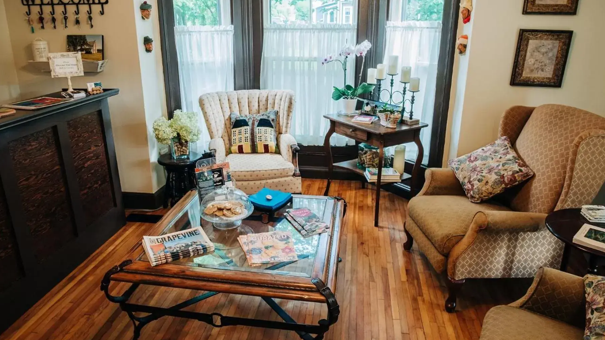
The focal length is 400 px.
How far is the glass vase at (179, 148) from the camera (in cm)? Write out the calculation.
Edge pixels: (176, 137), (176, 160)
Actual span ≈ 19.2 cm
Apparent span = 160 − 137 = 23 px
Depth = focal length × actual span ÷ apparent span = 400 × 19.2 ÷ 23 = 333.9 cm
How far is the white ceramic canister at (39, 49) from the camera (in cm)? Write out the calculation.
Edge pixels: (40, 37), (40, 61)
Actual span ≈ 17.4 cm
Apparent span = 61 − 37 = 24 px
Depth = focal length × actual span ÷ apparent span = 400 × 17.4 ÷ 24 = 290.0 cm
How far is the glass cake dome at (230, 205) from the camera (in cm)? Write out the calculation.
Edge pixels: (201, 208), (253, 208)
Actual span ≈ 29.5 cm
Apparent span = 253 − 201 = 52 px
Depth = focal length × actual span ÷ apparent span = 400 × 29.5 ÷ 52 = 226.9 cm
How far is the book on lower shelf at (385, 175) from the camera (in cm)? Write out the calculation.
Edge pixels: (364, 176), (400, 175)
Actual span ≈ 29.6 cm
Apparent span = √((400 − 364)² + (176 − 175)²) = 36 px
Depth = focal length × actual span ÷ apparent span = 400 × 29.6 ÷ 36 = 328.9 cm
